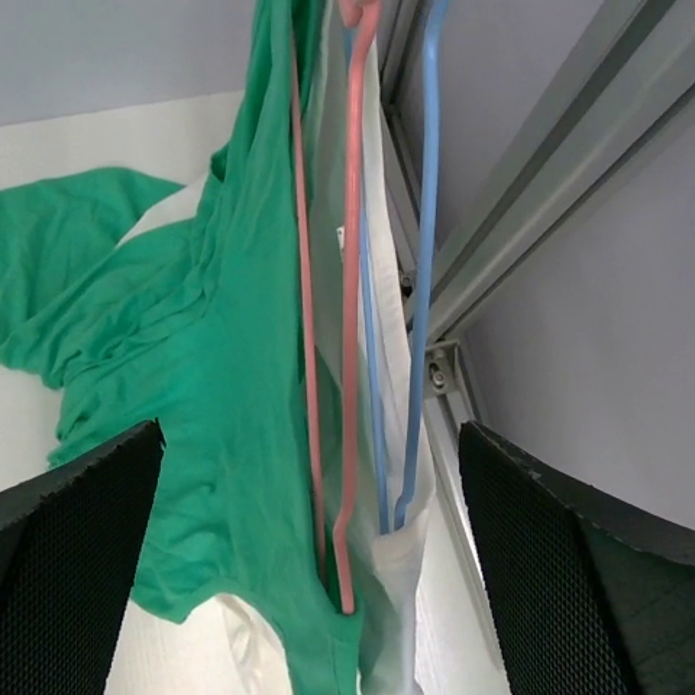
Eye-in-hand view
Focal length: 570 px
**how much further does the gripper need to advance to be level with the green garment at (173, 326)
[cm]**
approx. 24.3 centimeters

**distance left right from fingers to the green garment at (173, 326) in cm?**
11.9 centimeters to the left

